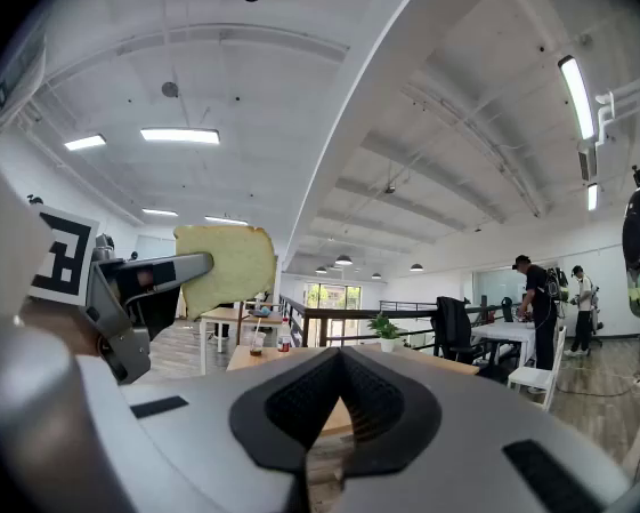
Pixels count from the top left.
Not the pixel distance, the real one: how far is the spot at pixel (244, 253) from the spot at pixel (231, 119)? -> The spot at pixel (244, 253) and the spot at pixel (231, 119) sit about 339 centimetres from each other.
distance from camera to the spot at pixel (244, 253)? -> The spot at pixel (244, 253) lies at roughly 22 centimetres from the camera.
Work out how far the spot at pixel (474, 134) is from the spot at pixel (346, 113). -> Taking depth into account, the spot at pixel (474, 134) and the spot at pixel (346, 113) are 217 centimetres apart.
Pick the nearer of the spot at pixel (416, 280) and the spot at pixel (248, 274). -> Of the spot at pixel (248, 274) and the spot at pixel (416, 280), the one nearer the lens is the spot at pixel (248, 274).
Quick one: the spot at pixel (346, 113) or the spot at pixel (231, 119), which is farther out from the camera? -> Of the spot at pixel (231, 119) and the spot at pixel (346, 113), the one farther from the camera is the spot at pixel (231, 119).
